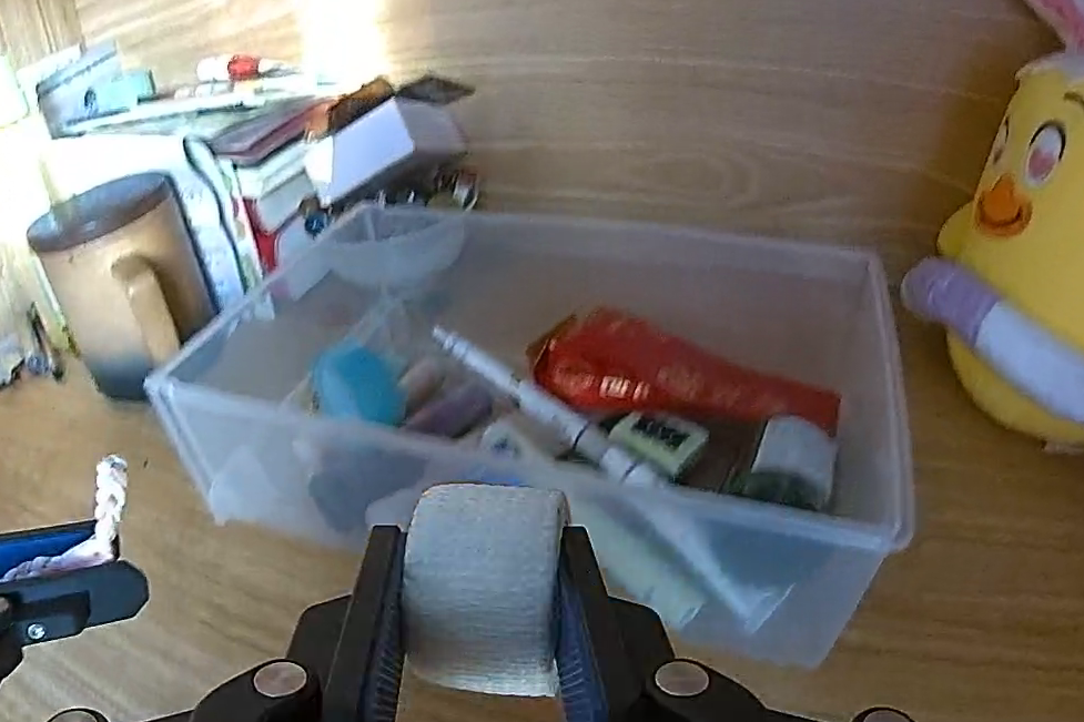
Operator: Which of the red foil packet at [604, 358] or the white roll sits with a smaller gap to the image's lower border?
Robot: The white roll
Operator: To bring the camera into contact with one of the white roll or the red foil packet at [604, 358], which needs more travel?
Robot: The red foil packet
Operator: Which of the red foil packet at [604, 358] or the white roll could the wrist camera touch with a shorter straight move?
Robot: The white roll
